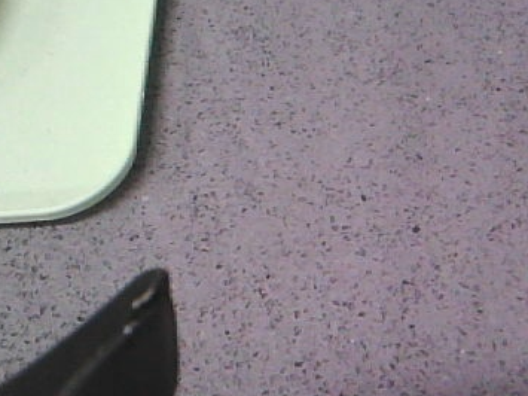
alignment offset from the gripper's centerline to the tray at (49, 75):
155mm left, then 36mm down
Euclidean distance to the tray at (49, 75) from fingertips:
292mm
